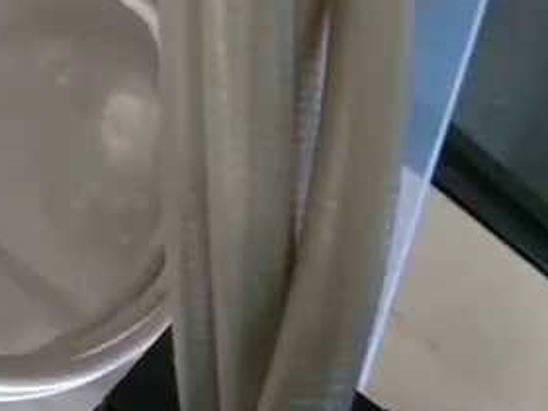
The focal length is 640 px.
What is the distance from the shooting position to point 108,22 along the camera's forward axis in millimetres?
206

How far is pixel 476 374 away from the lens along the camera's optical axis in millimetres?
268

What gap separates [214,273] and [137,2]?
0.405 feet

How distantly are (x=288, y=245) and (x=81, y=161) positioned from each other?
15.7 cm

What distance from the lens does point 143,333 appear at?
18.1 cm

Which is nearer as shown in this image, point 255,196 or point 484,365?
point 255,196

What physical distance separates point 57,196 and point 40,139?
0.019 metres

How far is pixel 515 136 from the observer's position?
3.698 feet

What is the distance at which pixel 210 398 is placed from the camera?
6.6 cm

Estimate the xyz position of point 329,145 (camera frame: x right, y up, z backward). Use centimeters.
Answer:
(0.5, 0.6, -6.4)

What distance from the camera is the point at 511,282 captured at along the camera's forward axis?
0.270 m

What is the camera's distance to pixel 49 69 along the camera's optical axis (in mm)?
201

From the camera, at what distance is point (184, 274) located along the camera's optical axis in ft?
0.215

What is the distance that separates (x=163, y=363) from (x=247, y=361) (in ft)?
0.083

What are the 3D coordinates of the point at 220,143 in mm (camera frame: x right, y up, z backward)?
(-5, 6, -62)

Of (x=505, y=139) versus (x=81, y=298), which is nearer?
(x=81, y=298)

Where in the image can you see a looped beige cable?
(253, 194)

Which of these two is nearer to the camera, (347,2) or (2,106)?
(347,2)
